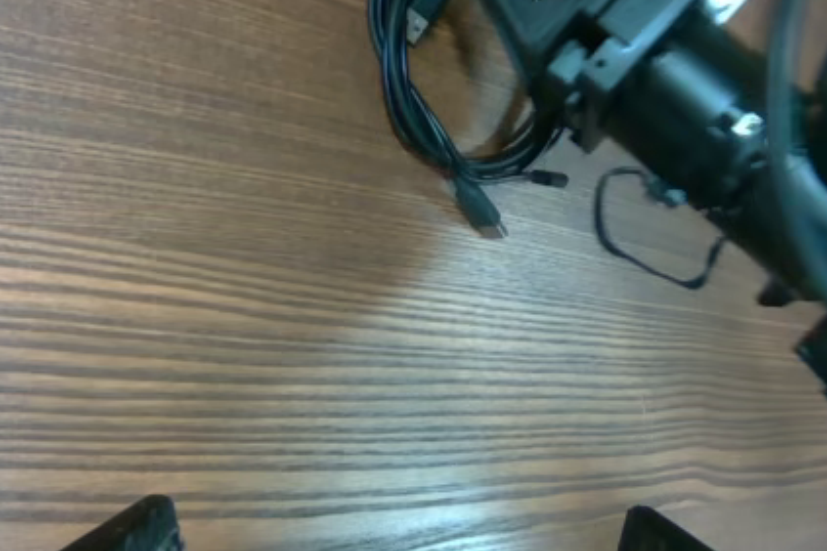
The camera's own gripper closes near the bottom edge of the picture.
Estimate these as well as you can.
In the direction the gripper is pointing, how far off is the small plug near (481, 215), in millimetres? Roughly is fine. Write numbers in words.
two hundred forty-eight millimetres
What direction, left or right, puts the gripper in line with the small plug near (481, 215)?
right
